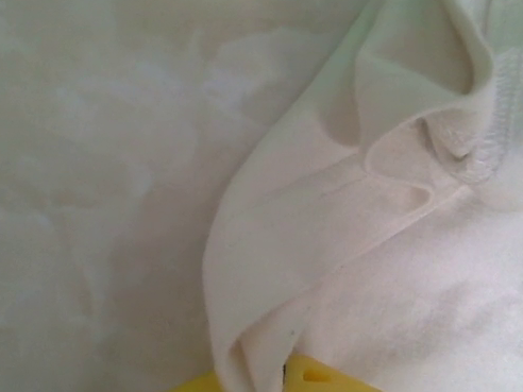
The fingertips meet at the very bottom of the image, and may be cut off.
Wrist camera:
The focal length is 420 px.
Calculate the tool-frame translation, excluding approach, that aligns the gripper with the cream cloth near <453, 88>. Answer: 4.3 centimetres to the right and 5.8 centimetres up.
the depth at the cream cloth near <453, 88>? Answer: It's 10.0 centimetres away.
